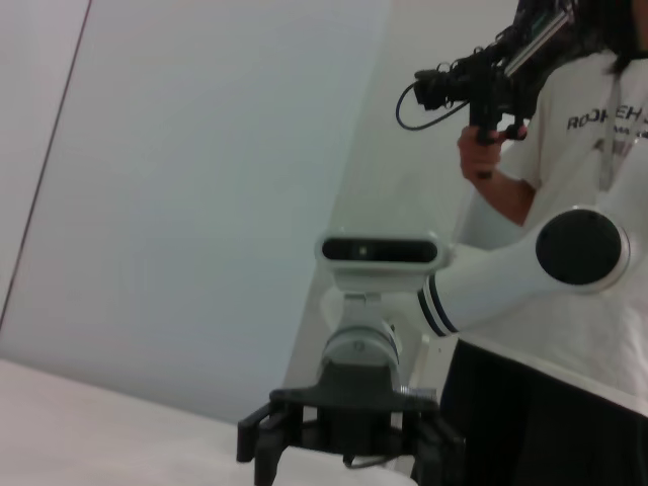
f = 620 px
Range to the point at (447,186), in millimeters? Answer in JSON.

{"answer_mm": 1658}

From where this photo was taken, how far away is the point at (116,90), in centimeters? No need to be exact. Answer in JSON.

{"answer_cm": 81}

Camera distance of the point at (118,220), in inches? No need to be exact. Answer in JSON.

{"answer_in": 32}

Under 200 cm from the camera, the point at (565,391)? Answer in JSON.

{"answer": true}

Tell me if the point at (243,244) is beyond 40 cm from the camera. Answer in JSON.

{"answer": true}

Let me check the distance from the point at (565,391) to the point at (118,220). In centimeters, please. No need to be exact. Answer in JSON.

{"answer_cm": 71}

